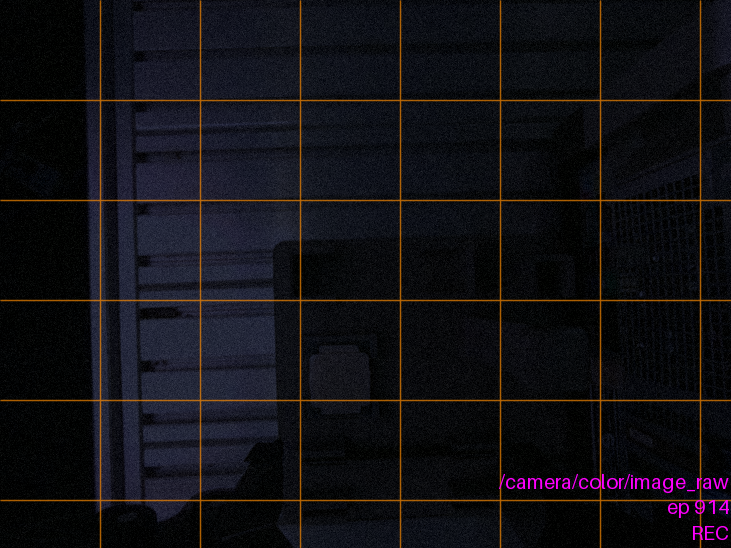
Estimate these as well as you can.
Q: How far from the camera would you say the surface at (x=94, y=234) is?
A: The depth is 33.7 cm.
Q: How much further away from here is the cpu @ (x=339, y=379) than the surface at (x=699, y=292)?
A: My estimate is 9.9 cm.
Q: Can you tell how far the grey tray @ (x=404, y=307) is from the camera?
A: 33.7 cm.
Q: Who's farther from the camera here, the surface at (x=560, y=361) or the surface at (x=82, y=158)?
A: Farther: the surface at (x=82, y=158)
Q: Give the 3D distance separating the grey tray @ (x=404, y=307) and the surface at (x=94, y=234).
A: About 24.0 cm, straight-line.
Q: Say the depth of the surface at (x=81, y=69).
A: It's roughly 114.8 cm from the lens.
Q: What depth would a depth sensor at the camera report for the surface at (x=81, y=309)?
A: About 112.6 cm from the camera.
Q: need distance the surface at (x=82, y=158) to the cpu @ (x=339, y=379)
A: Approximately 114.0 cm.
